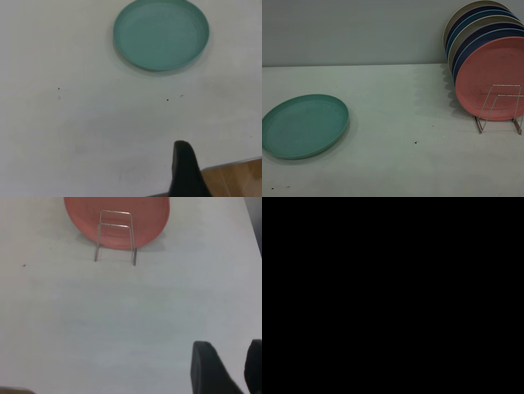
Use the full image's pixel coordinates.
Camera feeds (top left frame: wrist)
nearest to cam (the green plate at (x=161, y=33)|the bare table at (x=82, y=123)) = The bare table
nearer the camera, point (x=248, y=140) or point (x=249, y=11) = Point (x=248, y=140)
point (x=96, y=26) distance from viewpoint = 55 centimeters
point (x=29, y=183) camera distance = 41 centimeters
point (x=89, y=47) z distance from camera = 53 centimeters
